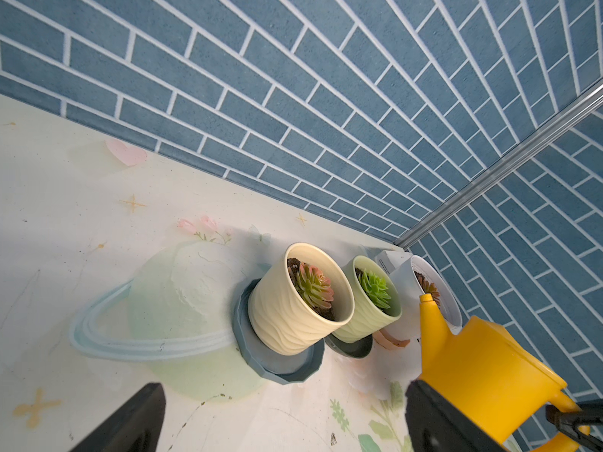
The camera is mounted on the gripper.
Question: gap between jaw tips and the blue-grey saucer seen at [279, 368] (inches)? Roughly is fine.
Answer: roughly 9 in

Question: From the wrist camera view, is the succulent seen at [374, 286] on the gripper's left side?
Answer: no

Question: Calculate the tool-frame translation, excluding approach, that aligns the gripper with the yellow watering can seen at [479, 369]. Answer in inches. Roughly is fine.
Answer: The gripper should go 8 in to the right and 6 in down.

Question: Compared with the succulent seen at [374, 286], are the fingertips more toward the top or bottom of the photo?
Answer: The fingertips are closer to the bottom edge than the succulent seen at [374, 286].

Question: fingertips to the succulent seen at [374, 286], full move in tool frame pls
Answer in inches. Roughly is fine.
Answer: The fingertips will meet the succulent seen at [374, 286] after a gripper-frame move of 5 in to the right, 5 in down and 10 in forward.

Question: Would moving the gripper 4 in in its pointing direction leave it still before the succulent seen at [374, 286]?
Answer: yes

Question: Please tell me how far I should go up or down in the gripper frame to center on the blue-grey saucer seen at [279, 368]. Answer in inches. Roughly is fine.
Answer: The up/down move of the end effector in its own frame that lines it up with the blue-grey saucer seen at [279, 368] is 7 in down.

